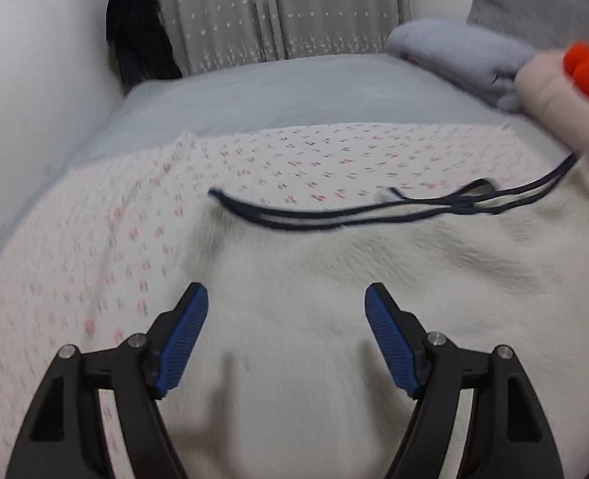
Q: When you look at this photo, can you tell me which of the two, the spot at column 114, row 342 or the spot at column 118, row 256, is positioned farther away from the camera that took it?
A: the spot at column 118, row 256
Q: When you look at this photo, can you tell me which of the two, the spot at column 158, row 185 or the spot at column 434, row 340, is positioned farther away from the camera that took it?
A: the spot at column 158, row 185
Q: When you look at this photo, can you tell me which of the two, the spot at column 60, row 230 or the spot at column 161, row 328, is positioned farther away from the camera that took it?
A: the spot at column 60, row 230
